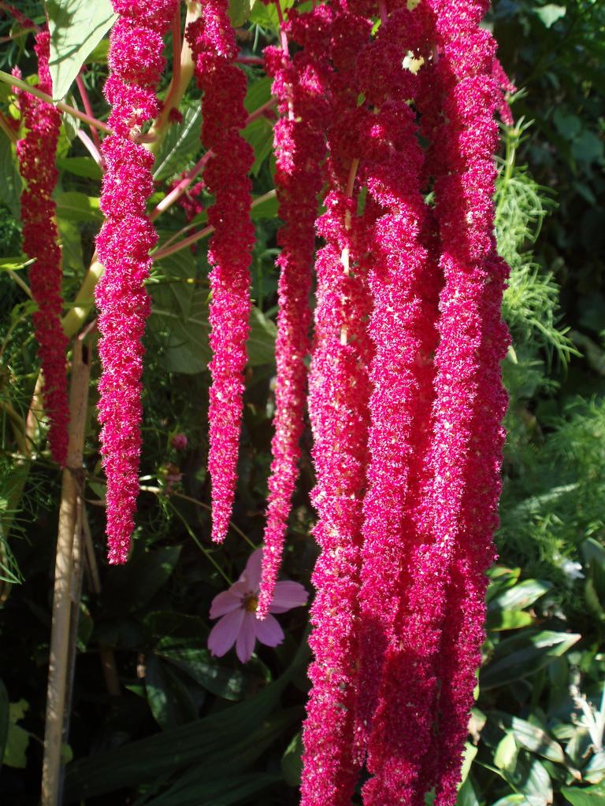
Seen from the camera, the cosmos flower petal at pixel 225,633 lies further off than the surface at 292,109 by about 26.5 centimeters.
Going straight from the surface at 292,109 to the cosmos flower petal at pixel 225,633 covers 41.1 centimeters.
In this image, the depth of the surface at 369,249 is roughly 59.6 centimeters.
The pink cosmos flower has a depth from the camera of 87.5 centimeters.
The estimated depth of the green leaf at pixel 188,748 from the camera is 83.6 centimeters.
